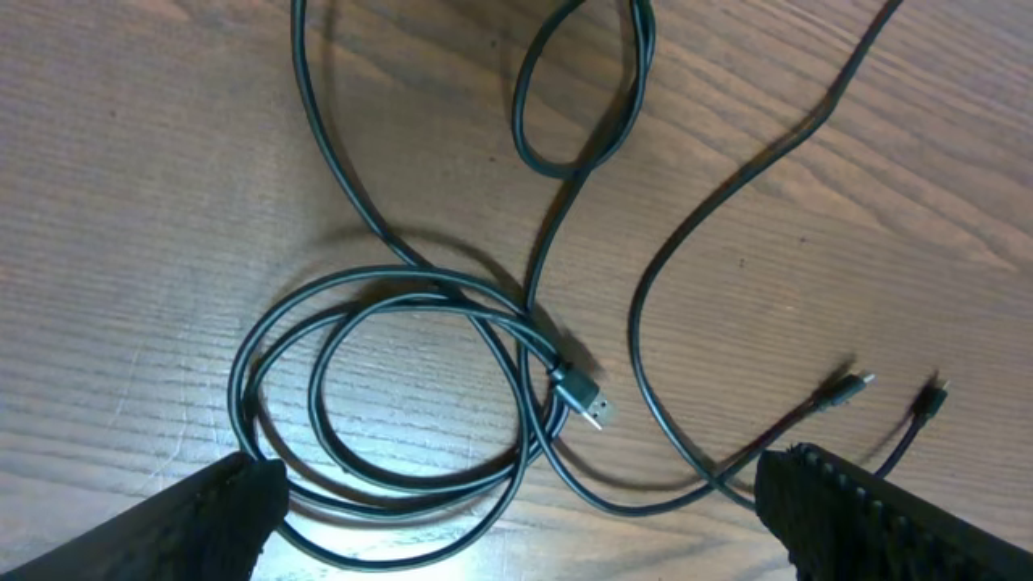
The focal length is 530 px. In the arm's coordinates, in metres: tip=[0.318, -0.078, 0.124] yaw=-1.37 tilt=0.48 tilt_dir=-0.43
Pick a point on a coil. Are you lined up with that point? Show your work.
Coil: pixel (388, 402)
Going straight down, the gripper lands at: (425, 345)
Error right in the picture: about -0.015 m
Error up in the picture: about -0.023 m
Picture right, in the arm's axes = (cos(yaw), sin(yaw)) = (cos(-1.37), sin(-1.37)) = (0.199, -0.980)
Picture up, in the arm's axes = (-sin(yaw), cos(yaw)) = (0.980, 0.199)
Move = error right * picture right + error up * picture up = -0.015 * (0.199, -0.980) + (-0.023) * (0.980, 0.199) = (-0.026, 0.010) m
Goal = tip + move = (0.318, -0.078) + (-0.026, 0.010) = (0.292, -0.068) m
Length of the move = sqrt((-0.026)^2 + 0.010^2) = 0.028 m
Lined up (within 0.02 m)? 0.028 >= 0.02, so no
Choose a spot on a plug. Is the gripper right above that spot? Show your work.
Plug: pixel (585, 396)
Going straight down, the gripper lands at: (425, 345)
Error right in the picture: about 0.069 m
Error up in the picture: about -0.023 m
Picture right, in the arm's axes = (cos(yaw), sin(yaw)) = (cos(-1.37), sin(-1.37)) = (0.199, -0.980)
Picture up, in the arm's axes = (-sin(yaw), cos(yaw)) = (0.980, 0.199)
Move = error right * picture right + error up * picture up = 0.069 * (0.199, -0.980) + (-0.023) * (0.980, 0.199) = (-0.009, -0.072) m
Goal = tip + move = (0.318, -0.078) + (-0.009, -0.072) = (0.309, -0.150) m
Length of the move = sqrt((-0.009)^2 + (-0.072)^2) = 0.073 m
Lined up (within 0.02 m)? 0.073 >= 0.02, so no
